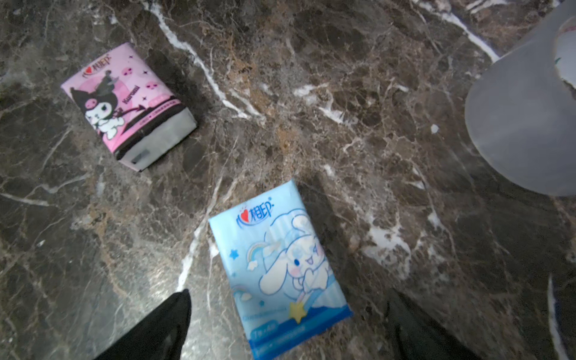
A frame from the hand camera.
The blue cartoon pack near (280, 268) is located 1.4 cm from the end effector's fingertips.
